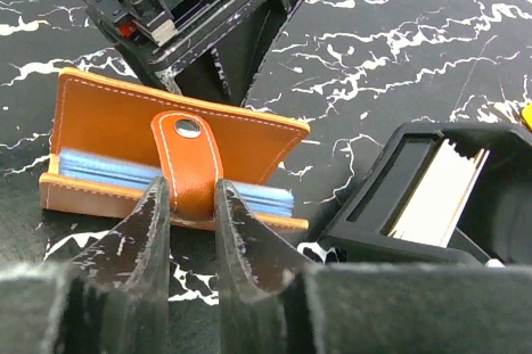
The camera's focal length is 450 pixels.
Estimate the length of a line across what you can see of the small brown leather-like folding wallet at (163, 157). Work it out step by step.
True size ≈ 9.5 cm
Edge pixels: (52, 137), (267, 177)
Apparent size = √((267 - 52)² + (177 - 137)²) = 219 px
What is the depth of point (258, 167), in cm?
19.7
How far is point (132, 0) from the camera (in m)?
0.16
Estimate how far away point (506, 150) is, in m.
0.25
